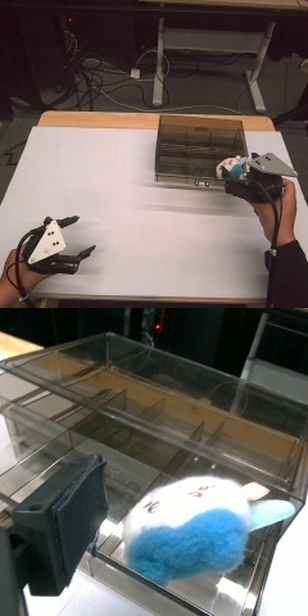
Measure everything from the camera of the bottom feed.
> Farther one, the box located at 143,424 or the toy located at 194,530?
box
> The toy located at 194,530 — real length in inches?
3.4
